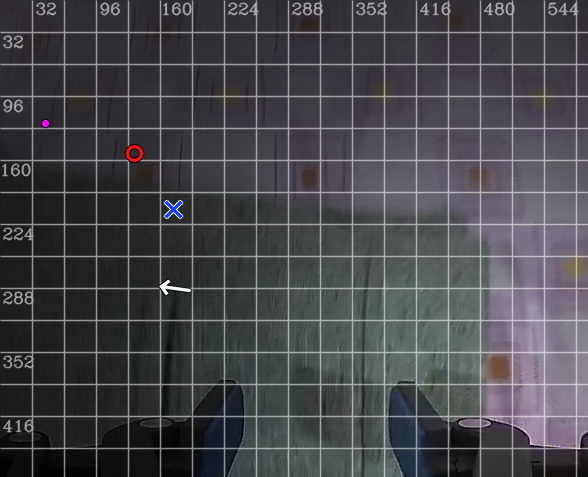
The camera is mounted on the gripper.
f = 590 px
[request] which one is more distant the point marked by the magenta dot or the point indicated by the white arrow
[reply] The point marked by the magenta dot.
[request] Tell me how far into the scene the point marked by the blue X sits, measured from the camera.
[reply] ~10.9 inches.
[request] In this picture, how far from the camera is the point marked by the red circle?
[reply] ~11.6 inches.
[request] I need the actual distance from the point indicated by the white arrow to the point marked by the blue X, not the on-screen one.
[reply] ~1.5 inches.
